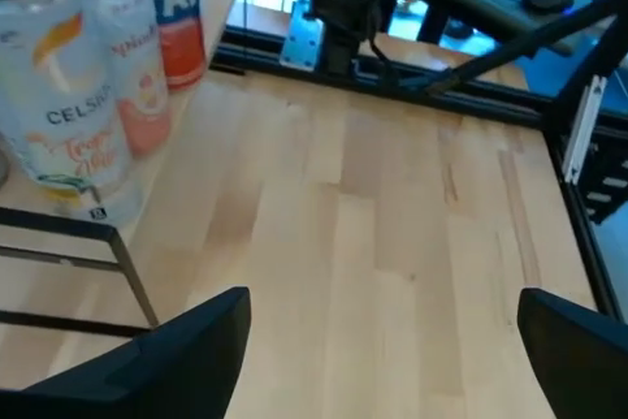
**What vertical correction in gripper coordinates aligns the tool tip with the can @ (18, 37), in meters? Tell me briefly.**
It's 0.071 meters up in the gripper's frame.

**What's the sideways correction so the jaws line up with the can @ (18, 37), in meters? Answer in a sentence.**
In the left-right direction, the can @ (18, 37) is displaced from the claw by 0.136 meters to the left.

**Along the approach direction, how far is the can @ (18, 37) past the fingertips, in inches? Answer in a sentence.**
The approach-axis offset between the TCP and the can @ (18, 37) is 3.1 inches.

